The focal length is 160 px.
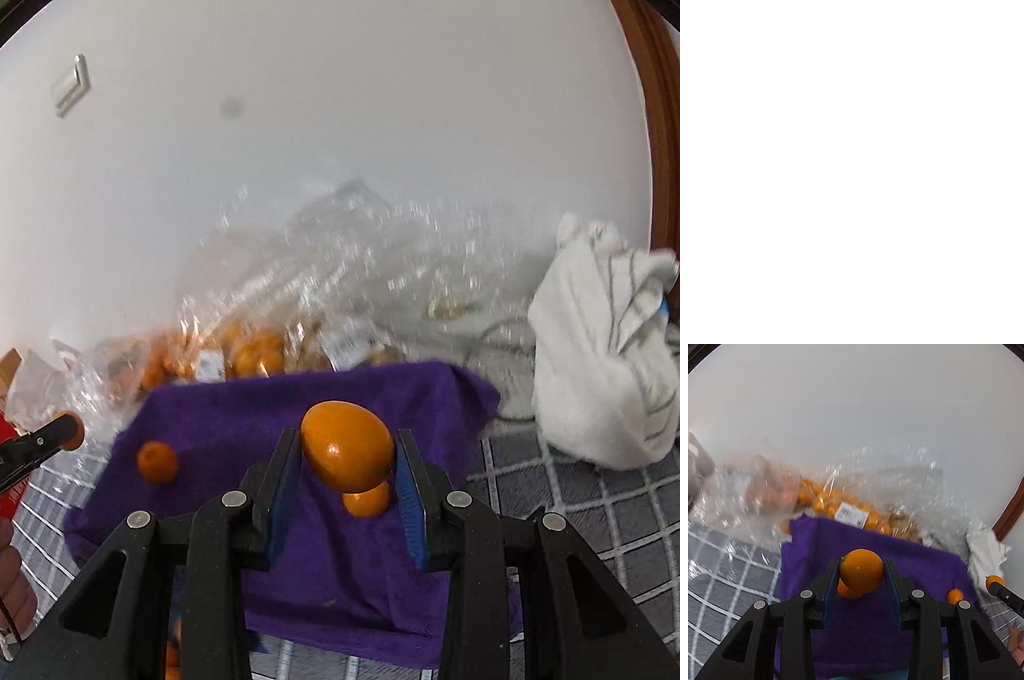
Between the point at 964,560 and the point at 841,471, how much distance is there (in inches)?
16.05

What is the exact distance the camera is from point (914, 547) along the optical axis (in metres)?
0.28

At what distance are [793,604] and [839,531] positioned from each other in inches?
7.11

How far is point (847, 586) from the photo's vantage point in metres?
0.11

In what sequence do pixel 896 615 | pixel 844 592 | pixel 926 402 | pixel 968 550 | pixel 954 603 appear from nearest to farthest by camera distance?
pixel 896 615
pixel 844 592
pixel 954 603
pixel 926 402
pixel 968 550

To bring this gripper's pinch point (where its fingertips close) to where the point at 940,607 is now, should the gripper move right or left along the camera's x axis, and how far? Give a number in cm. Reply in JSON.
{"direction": "right", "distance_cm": 4.1}

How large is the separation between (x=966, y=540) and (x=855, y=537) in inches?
15.06

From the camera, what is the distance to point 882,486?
0.34 m

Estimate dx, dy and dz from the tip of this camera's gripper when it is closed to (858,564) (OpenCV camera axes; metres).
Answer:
(-0.002, -0.007, -0.021)

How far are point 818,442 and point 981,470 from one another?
18.61 inches

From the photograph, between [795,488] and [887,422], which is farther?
[887,422]

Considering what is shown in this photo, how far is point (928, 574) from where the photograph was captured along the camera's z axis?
26.9cm

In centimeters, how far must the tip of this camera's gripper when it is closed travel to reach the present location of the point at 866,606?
9.5

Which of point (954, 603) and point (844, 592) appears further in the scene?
point (954, 603)

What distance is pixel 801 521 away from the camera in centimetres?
24.5

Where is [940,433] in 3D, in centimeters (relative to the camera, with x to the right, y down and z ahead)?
(20.7, -19.8, 31.9)

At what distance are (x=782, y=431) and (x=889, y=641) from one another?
0.43 metres

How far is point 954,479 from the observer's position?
38.8 cm

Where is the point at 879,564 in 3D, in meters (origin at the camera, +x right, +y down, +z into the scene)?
(0.017, 0.038, 0.111)

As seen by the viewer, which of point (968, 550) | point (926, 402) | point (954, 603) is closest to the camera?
point (954, 603)

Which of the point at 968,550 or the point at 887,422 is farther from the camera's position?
the point at 968,550

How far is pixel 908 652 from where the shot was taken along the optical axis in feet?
0.44

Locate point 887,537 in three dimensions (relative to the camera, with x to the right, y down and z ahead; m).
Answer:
(0.055, 0.043, 0.269)

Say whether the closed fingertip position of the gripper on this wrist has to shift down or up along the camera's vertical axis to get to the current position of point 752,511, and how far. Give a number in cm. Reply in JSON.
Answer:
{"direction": "up", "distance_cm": 4.8}

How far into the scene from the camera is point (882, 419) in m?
0.30

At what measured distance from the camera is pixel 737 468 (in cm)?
20.2

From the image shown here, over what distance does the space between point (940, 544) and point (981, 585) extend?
16.3cm
